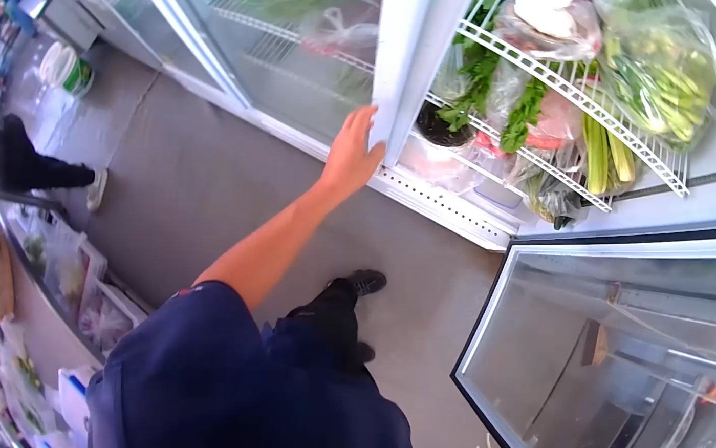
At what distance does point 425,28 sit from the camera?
33.9 cm

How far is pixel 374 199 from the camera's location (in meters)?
1.375

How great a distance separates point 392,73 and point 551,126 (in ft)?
1.056

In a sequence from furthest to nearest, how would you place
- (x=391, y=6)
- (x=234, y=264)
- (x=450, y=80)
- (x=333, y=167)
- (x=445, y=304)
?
(x=445, y=304)
(x=450, y=80)
(x=333, y=167)
(x=234, y=264)
(x=391, y=6)

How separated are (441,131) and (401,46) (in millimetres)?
423

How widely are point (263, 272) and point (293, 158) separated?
1.155 m

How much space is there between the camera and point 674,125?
10.77 inches

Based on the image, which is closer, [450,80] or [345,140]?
[345,140]

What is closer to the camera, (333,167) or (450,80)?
(333,167)

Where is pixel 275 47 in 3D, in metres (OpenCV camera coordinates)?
(-0.264, -0.517, 0.815)

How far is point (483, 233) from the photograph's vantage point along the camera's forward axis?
3.785 feet

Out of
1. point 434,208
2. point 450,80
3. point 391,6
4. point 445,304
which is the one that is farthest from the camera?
point 445,304

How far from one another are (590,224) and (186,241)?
2008 millimetres

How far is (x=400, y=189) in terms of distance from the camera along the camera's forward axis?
3.770 ft

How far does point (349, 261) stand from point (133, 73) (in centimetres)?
188.5

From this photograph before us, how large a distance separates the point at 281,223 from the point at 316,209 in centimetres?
5.8

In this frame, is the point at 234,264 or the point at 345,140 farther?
the point at 345,140

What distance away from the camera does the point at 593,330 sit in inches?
51.08

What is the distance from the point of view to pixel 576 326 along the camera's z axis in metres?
1.263

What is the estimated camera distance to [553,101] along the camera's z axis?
0.479 metres

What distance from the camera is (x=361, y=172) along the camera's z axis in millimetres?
456

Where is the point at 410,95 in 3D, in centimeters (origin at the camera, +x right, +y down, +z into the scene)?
(9.1, -23.2, 53.3)

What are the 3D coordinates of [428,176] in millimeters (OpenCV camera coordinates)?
(211, -143, 922)
